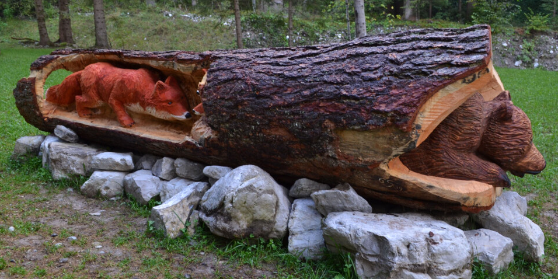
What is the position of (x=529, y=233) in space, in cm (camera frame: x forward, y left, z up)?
(322, -196, -74)

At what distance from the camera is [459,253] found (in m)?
2.73

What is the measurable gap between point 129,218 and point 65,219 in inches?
22.8

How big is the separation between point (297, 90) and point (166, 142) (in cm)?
167

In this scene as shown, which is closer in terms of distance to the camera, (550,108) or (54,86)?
(54,86)

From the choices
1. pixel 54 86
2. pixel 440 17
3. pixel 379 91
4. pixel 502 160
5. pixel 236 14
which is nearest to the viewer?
pixel 379 91

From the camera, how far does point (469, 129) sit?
3293 millimetres

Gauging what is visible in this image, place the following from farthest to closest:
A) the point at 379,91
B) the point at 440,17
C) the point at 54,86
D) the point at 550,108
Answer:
the point at 440,17 > the point at 550,108 > the point at 54,86 > the point at 379,91

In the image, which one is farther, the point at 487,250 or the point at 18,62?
the point at 18,62

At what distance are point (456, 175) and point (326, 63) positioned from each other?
138 centimetres

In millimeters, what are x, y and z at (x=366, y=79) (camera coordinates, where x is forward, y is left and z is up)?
(2965, -631, 436)

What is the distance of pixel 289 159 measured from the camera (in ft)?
11.2

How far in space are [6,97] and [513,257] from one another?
31.2 ft

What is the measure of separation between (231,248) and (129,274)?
772 millimetres

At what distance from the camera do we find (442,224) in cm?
302

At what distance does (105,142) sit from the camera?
4.81 meters

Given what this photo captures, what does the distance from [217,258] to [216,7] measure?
1451 cm

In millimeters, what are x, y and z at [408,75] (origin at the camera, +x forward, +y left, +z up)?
(2848, -898, 448)

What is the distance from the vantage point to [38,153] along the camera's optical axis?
17.3 ft

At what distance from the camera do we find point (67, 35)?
49.5 feet

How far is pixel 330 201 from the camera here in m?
3.19

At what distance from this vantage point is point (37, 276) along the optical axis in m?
2.90

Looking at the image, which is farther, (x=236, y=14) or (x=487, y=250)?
(x=236, y=14)
